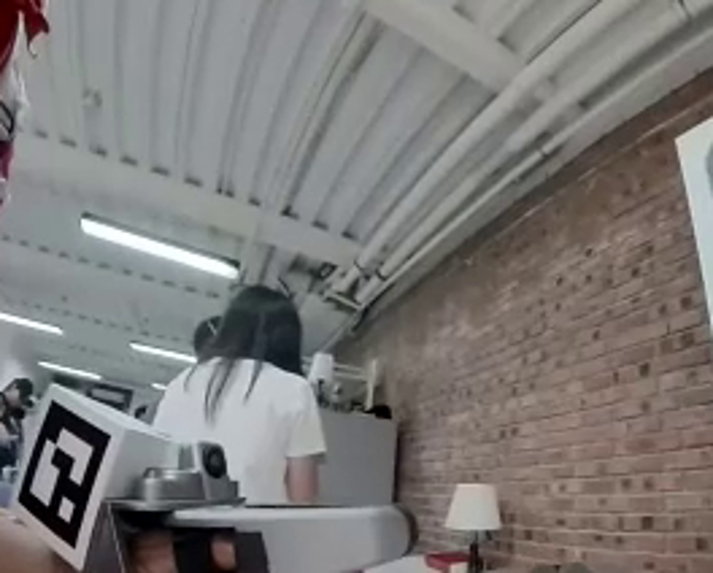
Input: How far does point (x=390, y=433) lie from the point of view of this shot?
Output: 246 cm
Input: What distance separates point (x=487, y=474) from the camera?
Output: 160 cm
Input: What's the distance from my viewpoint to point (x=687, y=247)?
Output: 98 cm
